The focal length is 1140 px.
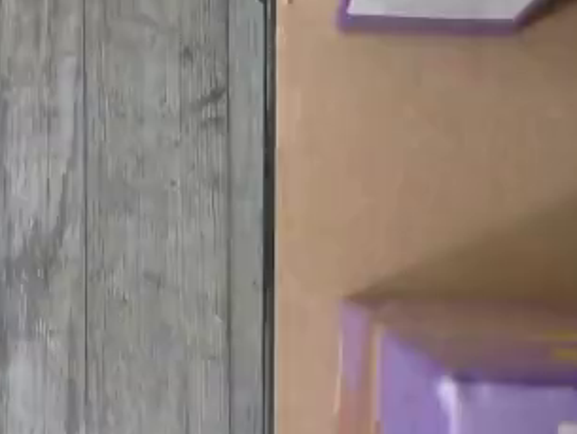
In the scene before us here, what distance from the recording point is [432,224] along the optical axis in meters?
0.31

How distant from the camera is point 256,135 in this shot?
375mm

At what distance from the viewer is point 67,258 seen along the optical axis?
37.2cm

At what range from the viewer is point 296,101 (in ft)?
1.01

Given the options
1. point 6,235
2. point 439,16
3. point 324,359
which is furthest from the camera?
point 6,235

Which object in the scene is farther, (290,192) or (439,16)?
(290,192)

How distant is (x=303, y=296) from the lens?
305mm

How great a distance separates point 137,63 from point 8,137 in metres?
0.05

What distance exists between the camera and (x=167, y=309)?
373mm

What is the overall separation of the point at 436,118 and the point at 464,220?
28 millimetres

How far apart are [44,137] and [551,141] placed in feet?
0.54

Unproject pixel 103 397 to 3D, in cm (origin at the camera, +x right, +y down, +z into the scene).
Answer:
(-6.1, 5.9, 37.1)

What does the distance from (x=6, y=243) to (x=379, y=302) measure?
0.14 m

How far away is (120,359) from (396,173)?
0.399ft

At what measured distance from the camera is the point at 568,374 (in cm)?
11.2

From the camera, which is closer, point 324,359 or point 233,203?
point 324,359

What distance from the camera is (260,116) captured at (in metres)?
0.38

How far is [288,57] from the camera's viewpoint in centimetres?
30.8

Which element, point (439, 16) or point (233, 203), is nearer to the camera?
point (439, 16)

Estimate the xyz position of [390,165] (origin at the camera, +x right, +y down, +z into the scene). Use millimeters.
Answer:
(27, -14, 306)

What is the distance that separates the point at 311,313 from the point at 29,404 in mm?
118

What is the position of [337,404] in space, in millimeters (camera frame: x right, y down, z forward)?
(13, 49, 294)

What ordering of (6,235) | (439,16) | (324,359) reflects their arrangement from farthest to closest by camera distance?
(6,235), (324,359), (439,16)
